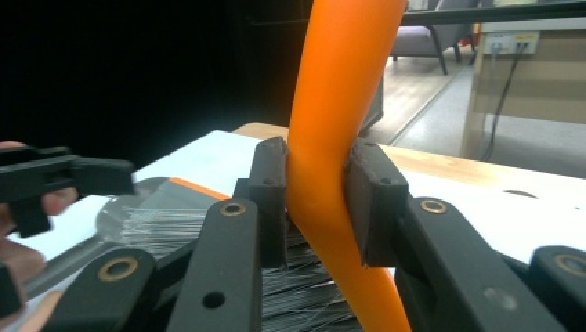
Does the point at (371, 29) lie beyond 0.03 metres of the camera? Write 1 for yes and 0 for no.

1

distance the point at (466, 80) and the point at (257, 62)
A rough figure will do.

2.3 metres

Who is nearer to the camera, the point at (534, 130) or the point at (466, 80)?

the point at (534, 130)

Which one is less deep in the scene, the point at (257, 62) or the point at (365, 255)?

the point at (365, 255)

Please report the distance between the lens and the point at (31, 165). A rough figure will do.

0.2 metres

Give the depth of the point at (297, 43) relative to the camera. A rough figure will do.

1.4 metres

